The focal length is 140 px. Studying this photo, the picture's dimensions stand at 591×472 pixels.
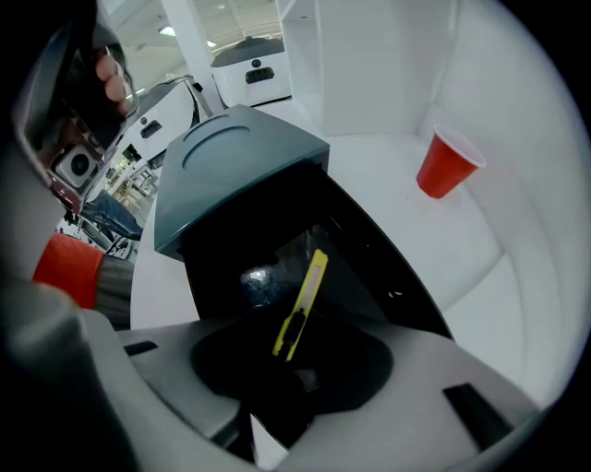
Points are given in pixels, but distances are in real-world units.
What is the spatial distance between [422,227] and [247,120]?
0.245 metres

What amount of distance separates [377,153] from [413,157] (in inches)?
2.75

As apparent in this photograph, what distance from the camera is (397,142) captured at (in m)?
0.187

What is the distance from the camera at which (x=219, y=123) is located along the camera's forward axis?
155 millimetres

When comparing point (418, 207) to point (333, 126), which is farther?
point (333, 126)

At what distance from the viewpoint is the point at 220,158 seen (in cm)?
11.5

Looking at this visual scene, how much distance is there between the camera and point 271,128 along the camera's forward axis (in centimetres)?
12.7

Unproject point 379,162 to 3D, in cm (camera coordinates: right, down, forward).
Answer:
(11.5, -10.1, 16.6)

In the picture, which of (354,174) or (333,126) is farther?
(333,126)

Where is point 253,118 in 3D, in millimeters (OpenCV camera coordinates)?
(-55, -150, 144)

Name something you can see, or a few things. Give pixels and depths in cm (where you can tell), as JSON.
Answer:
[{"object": "yellow utility knife", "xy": [302, 302], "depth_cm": 10.2}, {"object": "open black box", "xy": [369, 267]}]

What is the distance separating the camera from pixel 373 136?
0.194 m

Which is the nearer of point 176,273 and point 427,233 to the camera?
point 427,233

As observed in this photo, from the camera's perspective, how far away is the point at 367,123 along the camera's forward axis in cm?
18.4

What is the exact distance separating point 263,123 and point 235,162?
0.074 meters

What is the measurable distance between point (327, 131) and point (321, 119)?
0.021m

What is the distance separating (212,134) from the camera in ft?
0.460

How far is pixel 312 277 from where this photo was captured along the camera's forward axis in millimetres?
99
